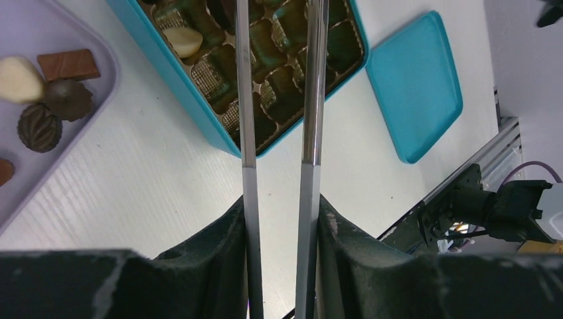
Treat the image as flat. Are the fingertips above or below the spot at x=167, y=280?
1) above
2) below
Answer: 1
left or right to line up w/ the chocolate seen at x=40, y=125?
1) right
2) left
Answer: 2
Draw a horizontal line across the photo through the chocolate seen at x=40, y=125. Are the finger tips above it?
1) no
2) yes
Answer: 1
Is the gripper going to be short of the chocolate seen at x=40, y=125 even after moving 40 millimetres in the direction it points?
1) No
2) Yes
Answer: 2
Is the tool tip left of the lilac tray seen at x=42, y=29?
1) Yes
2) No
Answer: 2
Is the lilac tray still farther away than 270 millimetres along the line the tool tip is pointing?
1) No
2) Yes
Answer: 1
